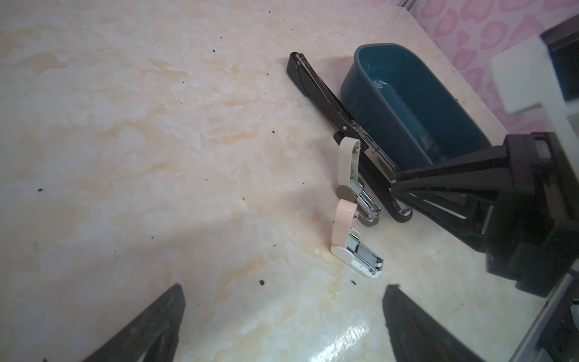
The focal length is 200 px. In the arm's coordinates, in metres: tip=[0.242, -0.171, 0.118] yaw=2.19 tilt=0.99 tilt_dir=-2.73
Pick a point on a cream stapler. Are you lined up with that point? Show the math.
Cream stapler: pixel (346, 163)
Going straight down, the gripper lands at: (244, 297)
Error right in the image ≈ 0.098 m
Error up in the image ≈ 0.123 m
Image right, in the arm's axes = (cos(yaw), sin(yaw)) = (cos(2.19), sin(2.19)) = (-0.580, 0.814)
Image up, in the arm's axes = (-sin(yaw), cos(yaw)) = (-0.814, -0.580)
Move = error right * image right + error up * image up = 0.098 * (-0.580, 0.814) + 0.123 * (-0.814, -0.580) = (-0.157, 0.008) m
Goal = tip + move = (0.242, -0.171) + (-0.157, 0.008) = (0.085, -0.163) m
Length of the move = sqrt((-0.157)^2 + 0.008^2) = 0.157 m
Lined up (within 0.02 m)? 0.157 >= 0.02, so no
